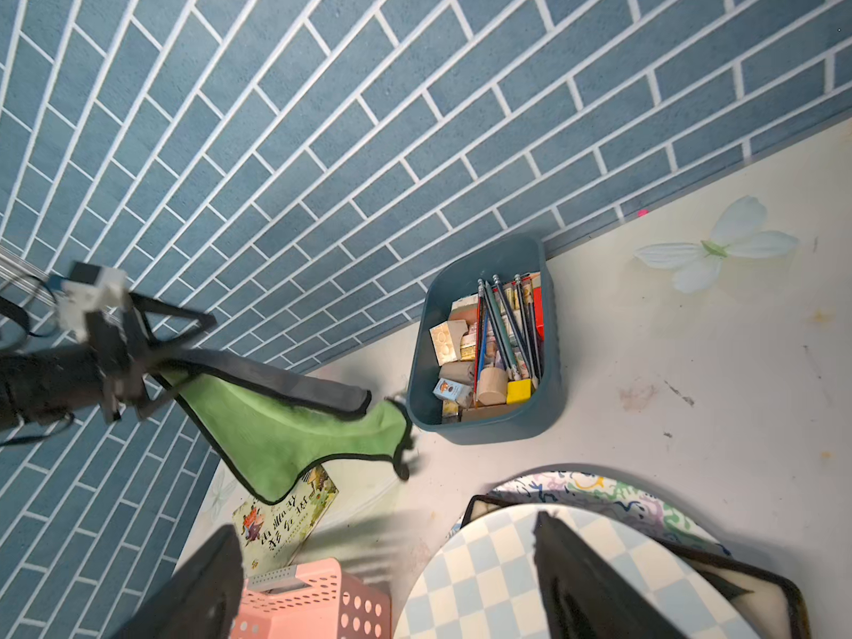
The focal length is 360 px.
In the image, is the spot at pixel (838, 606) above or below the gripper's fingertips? below
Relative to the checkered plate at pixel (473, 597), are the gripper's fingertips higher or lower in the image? higher
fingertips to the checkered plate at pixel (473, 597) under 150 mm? no
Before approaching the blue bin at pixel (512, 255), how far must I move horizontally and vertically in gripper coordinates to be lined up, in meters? 0.172 to the right and 0.043 down
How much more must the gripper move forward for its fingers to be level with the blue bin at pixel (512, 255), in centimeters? 41.0
